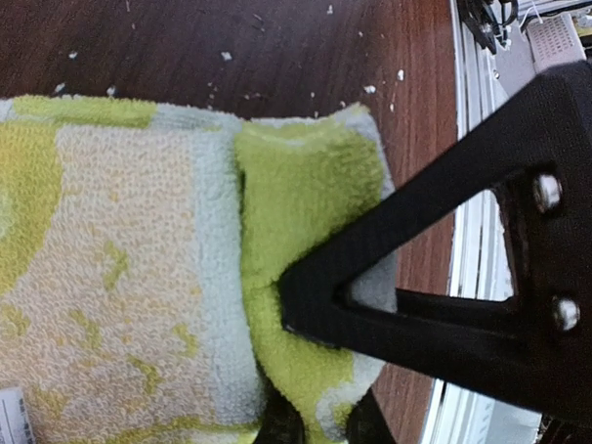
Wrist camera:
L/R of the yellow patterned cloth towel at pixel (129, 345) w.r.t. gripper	left
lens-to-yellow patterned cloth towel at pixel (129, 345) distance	6 cm
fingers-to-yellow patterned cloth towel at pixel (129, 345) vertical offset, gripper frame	up: 4 cm
